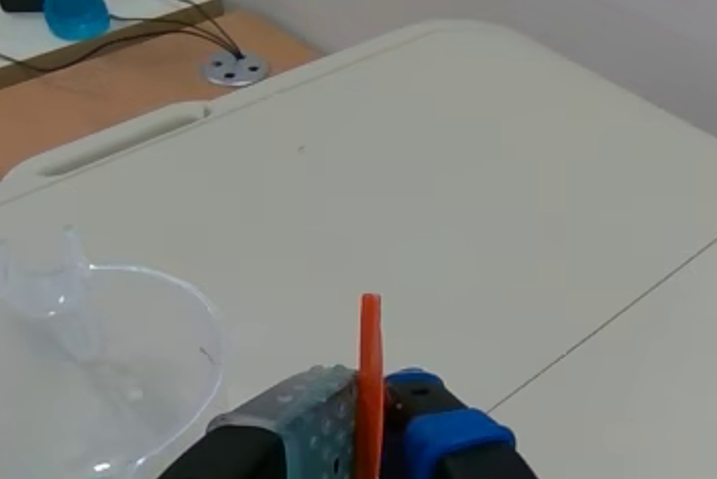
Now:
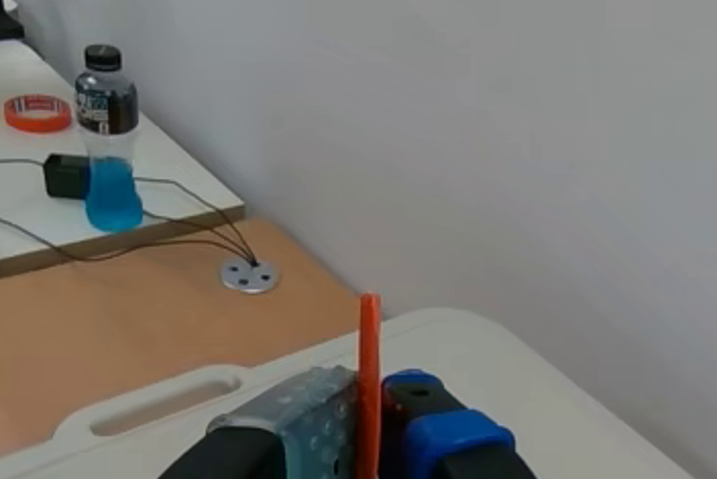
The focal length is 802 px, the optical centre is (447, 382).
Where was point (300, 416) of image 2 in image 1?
on the gripper
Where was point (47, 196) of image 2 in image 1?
[2, 12]
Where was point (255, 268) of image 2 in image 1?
[241, 60]
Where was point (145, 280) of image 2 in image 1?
[122, 85]
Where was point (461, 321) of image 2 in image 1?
[464, 31]
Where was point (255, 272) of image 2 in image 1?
[241, 64]
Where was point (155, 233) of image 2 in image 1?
[126, 33]
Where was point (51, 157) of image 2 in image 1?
out of view
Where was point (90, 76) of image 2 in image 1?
out of view
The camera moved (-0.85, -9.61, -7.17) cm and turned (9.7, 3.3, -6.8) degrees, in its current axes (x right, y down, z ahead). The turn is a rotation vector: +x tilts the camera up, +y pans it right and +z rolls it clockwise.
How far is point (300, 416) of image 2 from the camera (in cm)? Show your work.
Match in image 1: it moves with the camera, so can't triangulate
Depth ≈ 10.5 cm
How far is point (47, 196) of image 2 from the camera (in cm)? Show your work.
Match in image 1: (2, 12)
Lens distortion: too large to triangulate
Depth ≈ 103.1 cm
